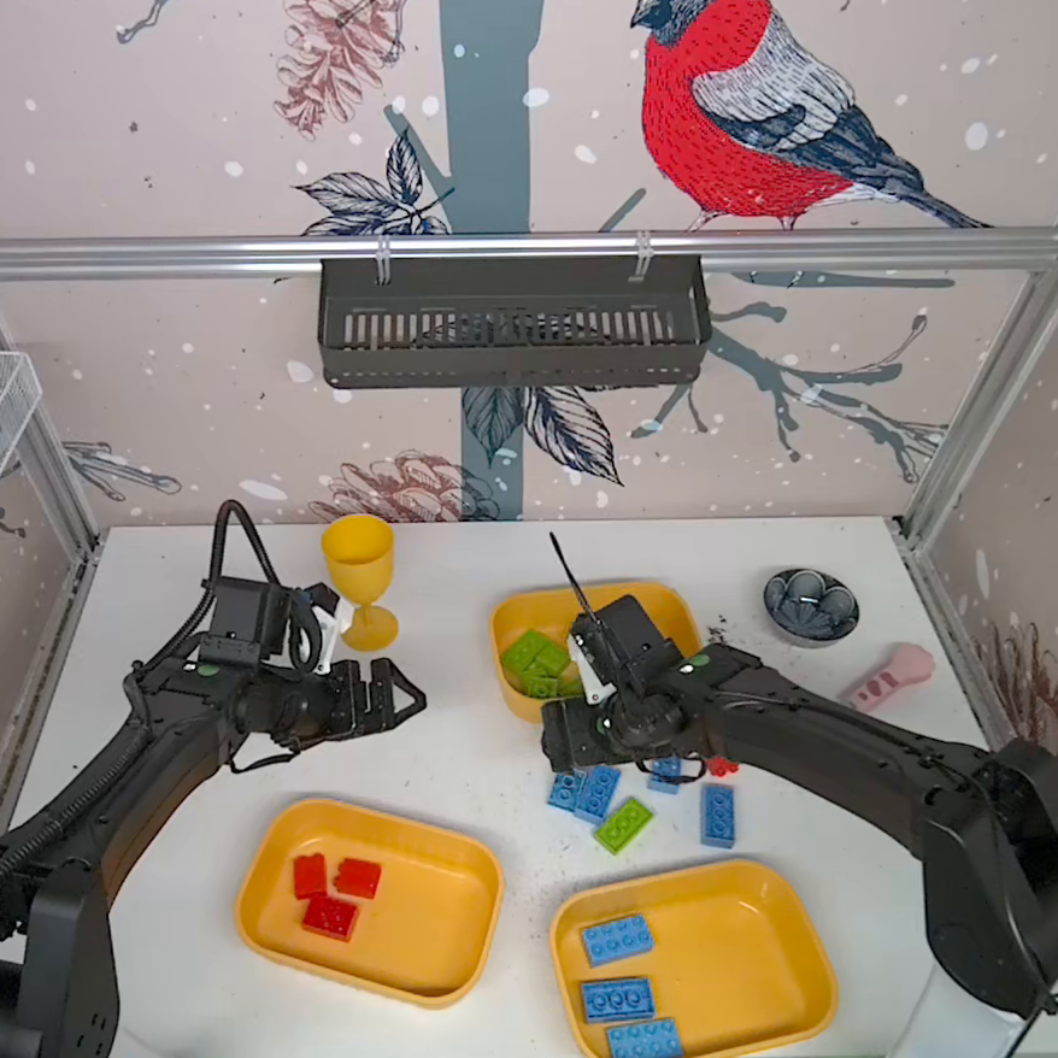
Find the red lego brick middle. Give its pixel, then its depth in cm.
(357, 877), 90.2 cm
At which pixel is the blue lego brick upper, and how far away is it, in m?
(634, 997), 0.814 m
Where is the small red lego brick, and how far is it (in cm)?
(309, 873), 91.0 cm
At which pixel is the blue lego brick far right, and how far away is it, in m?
(717, 800), 0.946 m
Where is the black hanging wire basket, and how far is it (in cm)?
(381, 327), 97.2 cm
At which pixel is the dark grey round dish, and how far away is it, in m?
(805, 603), 1.131 m
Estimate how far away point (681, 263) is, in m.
0.95
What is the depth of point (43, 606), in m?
1.21
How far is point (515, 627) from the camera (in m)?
1.09
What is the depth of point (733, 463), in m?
1.23
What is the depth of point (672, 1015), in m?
0.82
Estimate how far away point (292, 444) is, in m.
1.20
